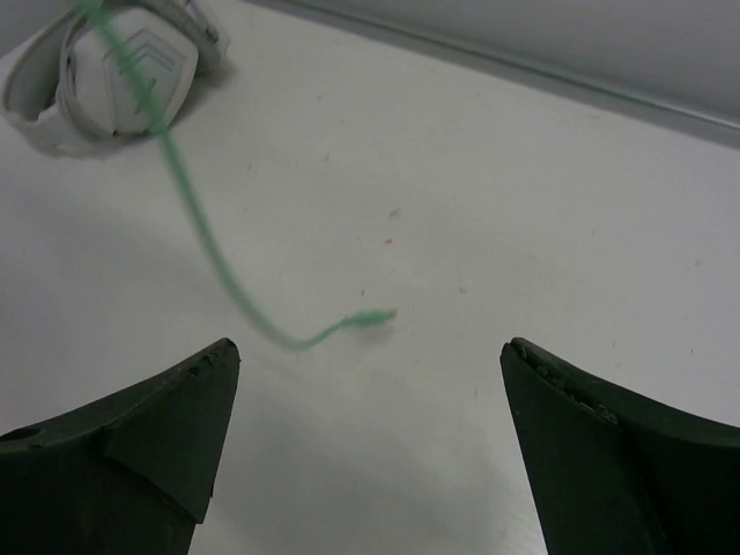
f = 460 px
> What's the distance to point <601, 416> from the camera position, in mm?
85
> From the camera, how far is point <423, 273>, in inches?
13.2
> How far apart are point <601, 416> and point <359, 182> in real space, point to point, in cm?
32.3
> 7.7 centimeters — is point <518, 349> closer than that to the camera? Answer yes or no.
No.
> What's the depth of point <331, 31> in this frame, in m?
0.494
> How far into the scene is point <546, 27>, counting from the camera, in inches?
17.3
